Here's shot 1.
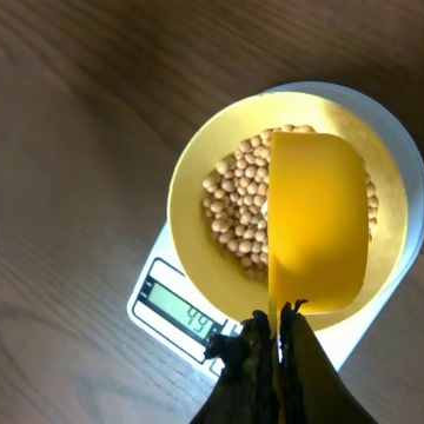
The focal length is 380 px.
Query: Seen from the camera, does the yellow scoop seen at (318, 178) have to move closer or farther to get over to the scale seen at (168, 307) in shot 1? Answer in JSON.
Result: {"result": "farther"}
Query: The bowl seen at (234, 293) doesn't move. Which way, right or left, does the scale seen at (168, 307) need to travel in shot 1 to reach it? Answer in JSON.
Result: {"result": "right"}
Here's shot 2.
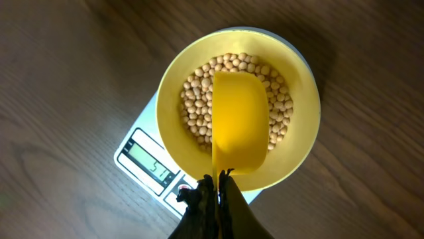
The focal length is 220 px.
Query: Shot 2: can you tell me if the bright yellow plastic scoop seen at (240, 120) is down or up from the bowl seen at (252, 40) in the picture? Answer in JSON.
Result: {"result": "down"}
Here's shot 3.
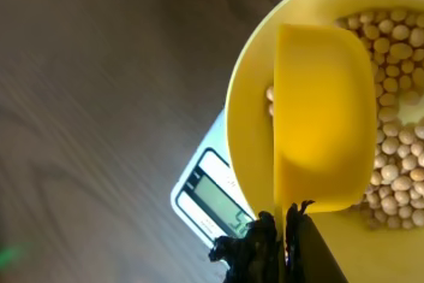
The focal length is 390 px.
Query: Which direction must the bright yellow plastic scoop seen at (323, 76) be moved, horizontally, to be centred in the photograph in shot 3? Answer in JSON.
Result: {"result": "left"}
